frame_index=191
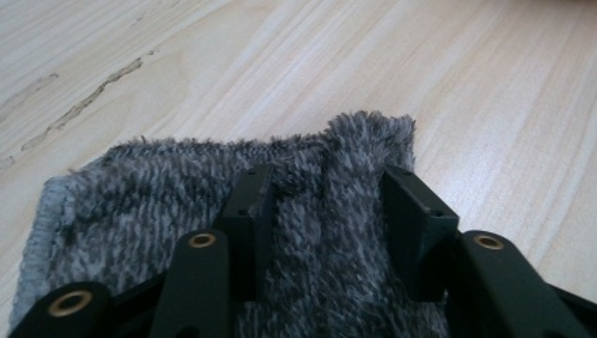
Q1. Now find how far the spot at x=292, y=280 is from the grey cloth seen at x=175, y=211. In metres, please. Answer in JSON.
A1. {"value_m": 0.041}

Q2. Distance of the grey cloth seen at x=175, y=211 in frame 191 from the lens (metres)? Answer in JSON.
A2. {"value_m": 0.093}

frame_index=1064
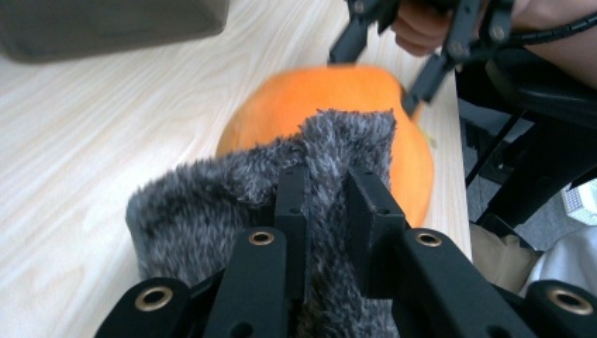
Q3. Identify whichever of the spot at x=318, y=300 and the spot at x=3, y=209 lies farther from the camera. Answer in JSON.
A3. {"value": "spot at x=3, y=209"}

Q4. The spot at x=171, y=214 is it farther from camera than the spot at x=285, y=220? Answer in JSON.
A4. {"value": true}

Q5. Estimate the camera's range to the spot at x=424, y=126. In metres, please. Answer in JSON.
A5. {"value_m": 0.311}

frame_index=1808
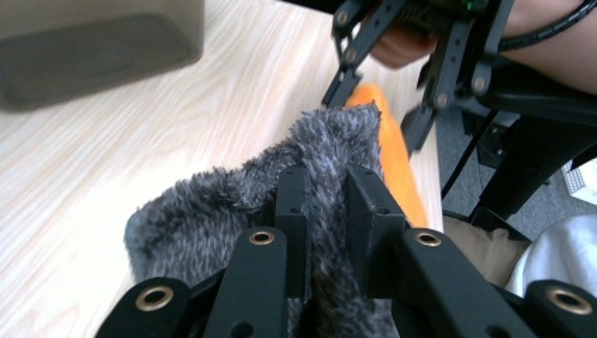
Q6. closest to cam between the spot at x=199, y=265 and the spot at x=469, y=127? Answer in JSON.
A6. {"value": "spot at x=199, y=265"}

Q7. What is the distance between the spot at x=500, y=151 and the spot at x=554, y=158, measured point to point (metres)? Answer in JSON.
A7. {"value_m": 1.049}

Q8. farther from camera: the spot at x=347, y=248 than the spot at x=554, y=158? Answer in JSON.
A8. {"value": false}

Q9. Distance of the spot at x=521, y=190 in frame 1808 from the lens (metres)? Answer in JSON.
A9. {"value_m": 0.466}

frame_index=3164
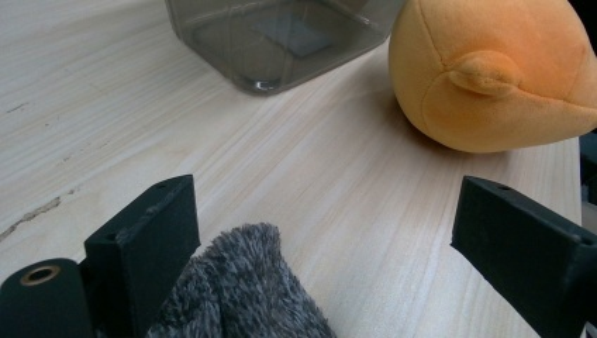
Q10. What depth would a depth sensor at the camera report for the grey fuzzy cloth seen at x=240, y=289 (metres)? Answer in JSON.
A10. {"value_m": 0.117}

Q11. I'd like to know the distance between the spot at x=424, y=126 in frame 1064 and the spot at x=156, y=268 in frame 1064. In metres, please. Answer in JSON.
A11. {"value_m": 0.284}

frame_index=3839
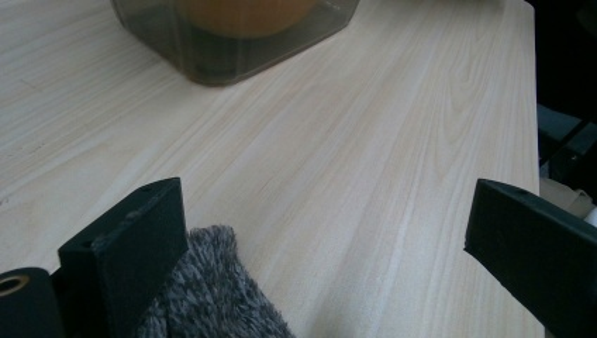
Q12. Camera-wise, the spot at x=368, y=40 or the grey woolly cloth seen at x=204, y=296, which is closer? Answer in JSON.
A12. {"value": "grey woolly cloth seen at x=204, y=296"}

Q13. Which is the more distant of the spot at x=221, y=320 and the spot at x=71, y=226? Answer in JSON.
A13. {"value": "spot at x=71, y=226"}

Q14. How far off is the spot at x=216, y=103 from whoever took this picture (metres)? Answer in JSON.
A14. {"value_m": 0.212}

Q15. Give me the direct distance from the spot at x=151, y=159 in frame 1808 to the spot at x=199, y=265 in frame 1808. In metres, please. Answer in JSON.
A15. {"value_m": 0.182}

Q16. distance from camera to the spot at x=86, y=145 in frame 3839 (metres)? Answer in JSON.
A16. {"value_m": 0.174}

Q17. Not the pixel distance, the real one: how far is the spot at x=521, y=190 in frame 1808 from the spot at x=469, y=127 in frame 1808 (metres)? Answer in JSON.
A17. {"value_m": 1.082}

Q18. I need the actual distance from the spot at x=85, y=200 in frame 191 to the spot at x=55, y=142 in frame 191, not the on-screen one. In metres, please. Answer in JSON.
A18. {"value_m": 0.055}

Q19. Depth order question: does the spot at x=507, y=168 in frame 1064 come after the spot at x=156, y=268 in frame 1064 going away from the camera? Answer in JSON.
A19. {"value": true}

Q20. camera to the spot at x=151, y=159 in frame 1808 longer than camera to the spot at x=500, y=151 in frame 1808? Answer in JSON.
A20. {"value": false}

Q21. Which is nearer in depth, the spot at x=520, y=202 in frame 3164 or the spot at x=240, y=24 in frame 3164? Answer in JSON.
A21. {"value": "spot at x=520, y=202 in frame 3164"}

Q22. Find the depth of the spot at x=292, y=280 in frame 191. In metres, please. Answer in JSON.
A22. {"value_m": 0.085}

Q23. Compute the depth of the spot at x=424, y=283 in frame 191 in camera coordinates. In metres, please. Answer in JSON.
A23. {"value_m": 0.072}

